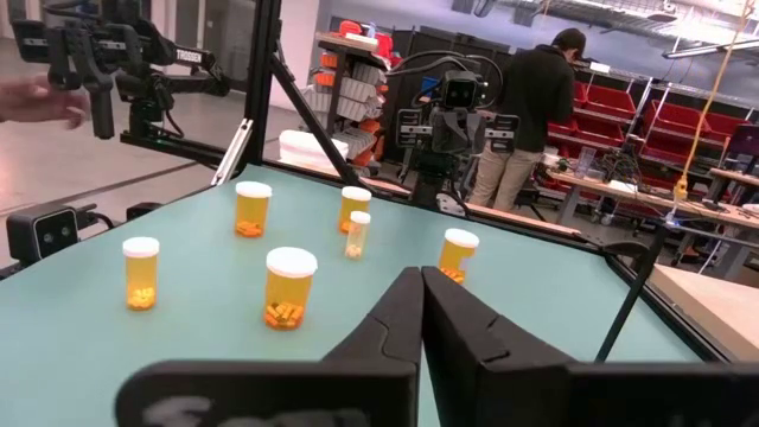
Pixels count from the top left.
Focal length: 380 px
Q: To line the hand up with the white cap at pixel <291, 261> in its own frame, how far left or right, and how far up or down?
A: Left by 0.092m; down by 0.105m.
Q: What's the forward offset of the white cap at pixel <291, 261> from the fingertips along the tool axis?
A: ~0.213m.
